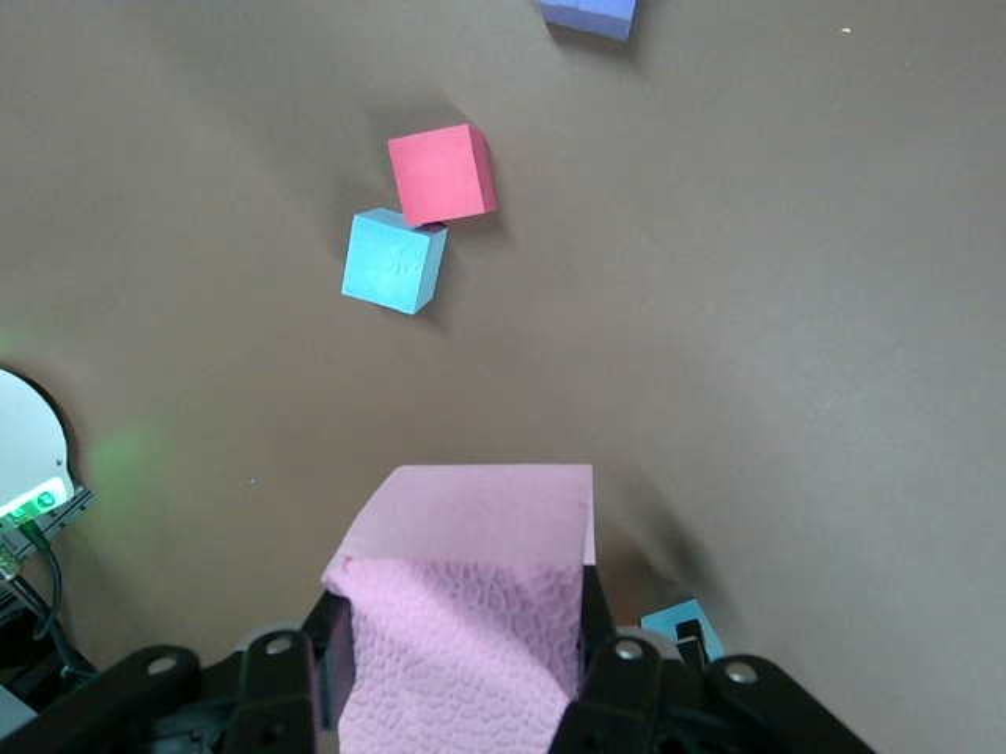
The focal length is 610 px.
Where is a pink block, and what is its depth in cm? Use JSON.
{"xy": [459, 564], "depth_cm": 13.1}
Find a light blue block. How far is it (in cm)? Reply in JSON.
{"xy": [393, 259], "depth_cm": 45.2}
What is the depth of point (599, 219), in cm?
48.0
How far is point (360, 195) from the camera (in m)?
0.498
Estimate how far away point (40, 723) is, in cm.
9.2
